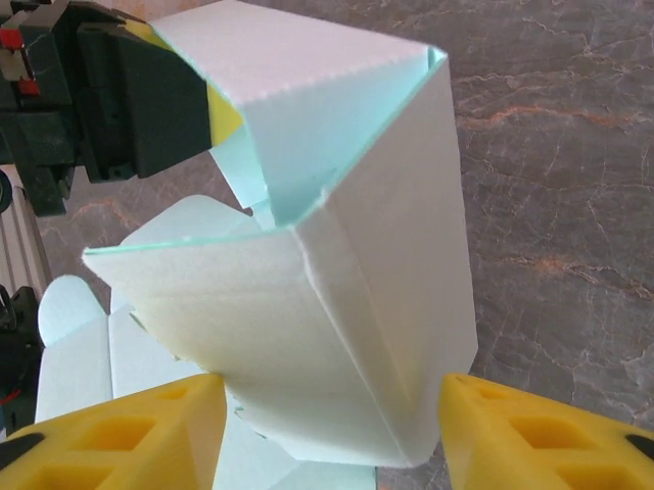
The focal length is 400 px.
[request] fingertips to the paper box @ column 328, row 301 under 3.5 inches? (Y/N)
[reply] Y
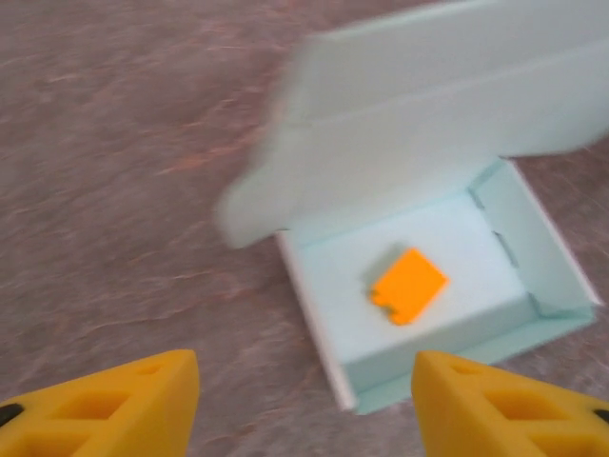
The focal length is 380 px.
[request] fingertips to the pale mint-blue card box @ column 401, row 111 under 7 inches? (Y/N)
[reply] Y
